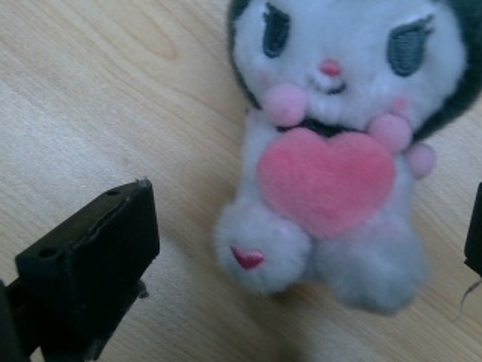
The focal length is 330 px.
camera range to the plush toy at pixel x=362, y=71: 7 centimeters
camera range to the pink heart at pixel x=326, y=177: 7 centimeters
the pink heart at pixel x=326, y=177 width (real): 3 centimeters
